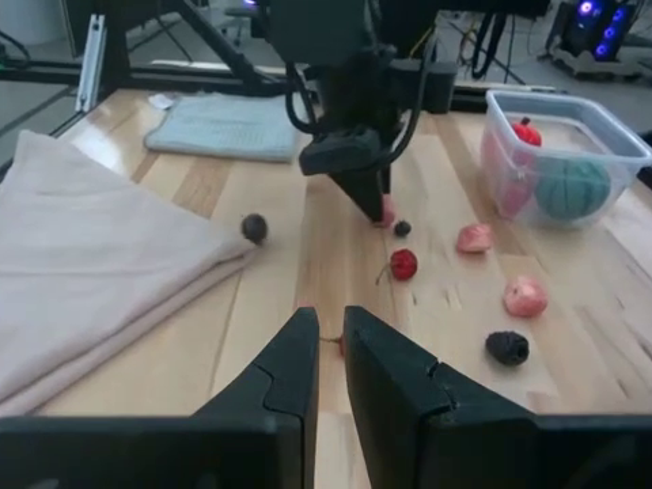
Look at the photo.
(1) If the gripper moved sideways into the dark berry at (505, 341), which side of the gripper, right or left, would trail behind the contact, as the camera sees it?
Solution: left
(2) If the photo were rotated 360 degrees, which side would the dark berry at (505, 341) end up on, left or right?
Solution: right
